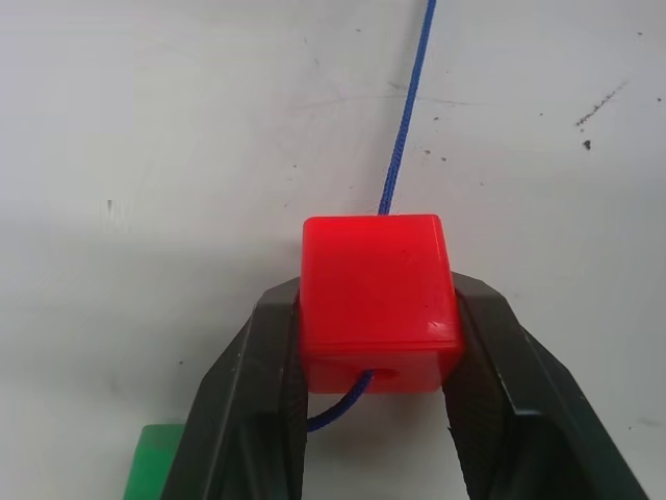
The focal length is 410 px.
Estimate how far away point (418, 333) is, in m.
0.073
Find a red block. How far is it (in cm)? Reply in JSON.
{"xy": [378, 296], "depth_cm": 7.6}
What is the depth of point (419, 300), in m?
0.076
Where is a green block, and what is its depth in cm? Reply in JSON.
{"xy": [158, 442], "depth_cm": 8.9}
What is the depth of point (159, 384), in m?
0.101
